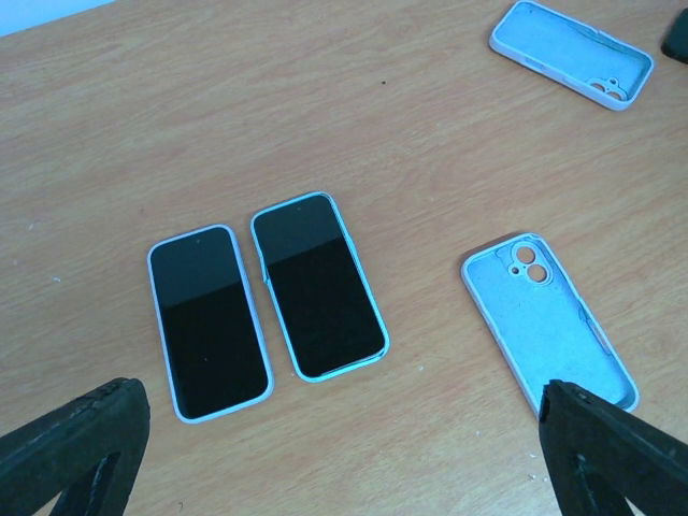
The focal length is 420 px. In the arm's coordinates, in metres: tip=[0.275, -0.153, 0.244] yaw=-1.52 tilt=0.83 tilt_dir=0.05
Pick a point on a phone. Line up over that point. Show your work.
Phone: pixel (213, 344)
Spot straight below the gripper: (344, 416)
Gap right in the picture: about -0.102 m
Gap up in the picture: about 0.050 m
Picture right, in the arm's axes = (cos(yaw), sin(yaw)) = (cos(-1.52), sin(-1.52)) = (0.051, -0.999)
Picture up, in the arm's axes = (-sin(yaw), cos(yaw)) = (0.999, 0.051)
Move = gap right * picture right + gap up * picture up = -0.102 * (0.051, -0.999) + 0.050 * (0.999, 0.051) = (0.045, 0.104) m
New position = tip + move = (0.275, -0.153) + (0.045, 0.104) = (0.320, -0.049) m
Length of the move = sqrt(0.045^2 + 0.104^2) = 0.113 m
Lined up before moving (within 0.02 m)? 0.113 >= 0.02, so no
